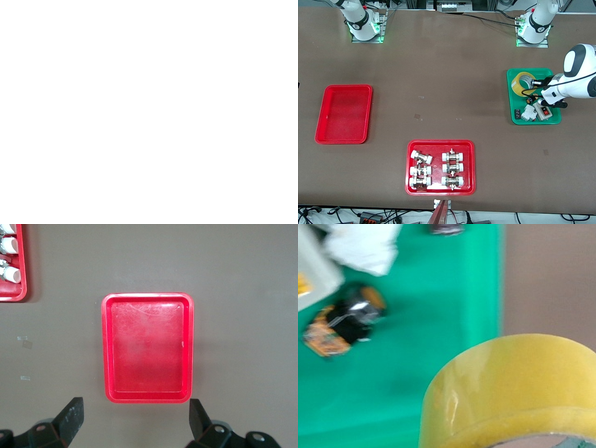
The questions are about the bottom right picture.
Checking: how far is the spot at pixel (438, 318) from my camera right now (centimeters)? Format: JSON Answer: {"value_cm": 30.2}
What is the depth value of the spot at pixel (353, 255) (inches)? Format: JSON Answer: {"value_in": 9.1}
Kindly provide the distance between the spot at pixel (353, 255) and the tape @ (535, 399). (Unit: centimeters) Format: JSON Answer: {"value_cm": 17.2}
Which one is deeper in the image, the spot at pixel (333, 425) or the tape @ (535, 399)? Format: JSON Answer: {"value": "spot at pixel (333, 425)"}
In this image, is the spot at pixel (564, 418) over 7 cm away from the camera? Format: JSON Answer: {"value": true}
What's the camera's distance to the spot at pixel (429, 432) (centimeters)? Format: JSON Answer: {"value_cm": 13.4}
